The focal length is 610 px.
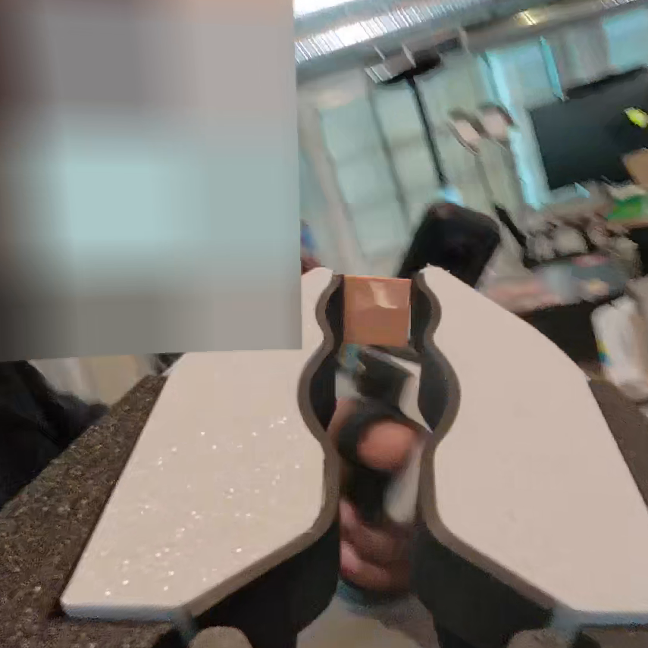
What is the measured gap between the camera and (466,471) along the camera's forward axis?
78mm

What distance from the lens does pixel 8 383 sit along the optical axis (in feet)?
1.196

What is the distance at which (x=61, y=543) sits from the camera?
2.85 inches

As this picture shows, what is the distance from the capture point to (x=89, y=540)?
2.85 inches

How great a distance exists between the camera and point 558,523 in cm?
7.0

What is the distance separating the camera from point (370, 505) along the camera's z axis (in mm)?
275

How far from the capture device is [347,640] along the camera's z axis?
0.286m

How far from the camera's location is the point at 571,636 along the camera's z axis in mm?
61
